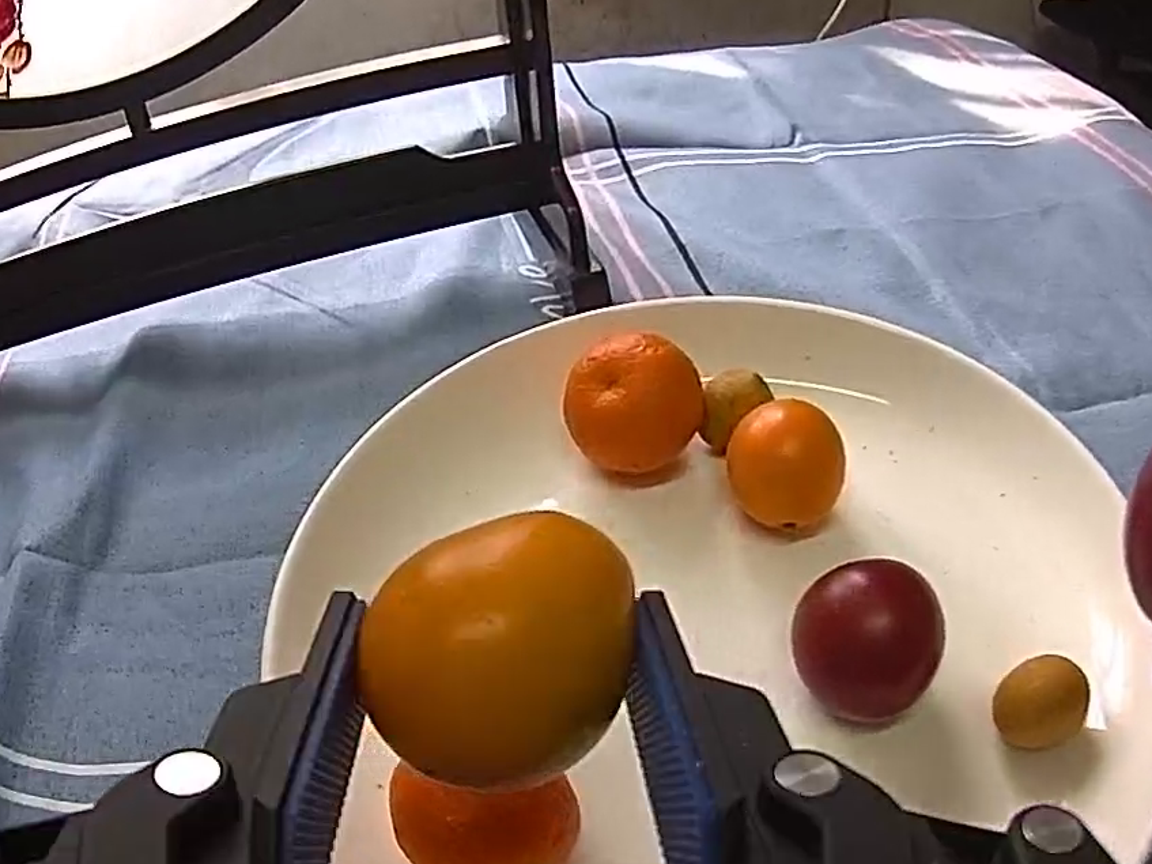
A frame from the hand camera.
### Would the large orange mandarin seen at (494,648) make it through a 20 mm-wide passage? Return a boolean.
False

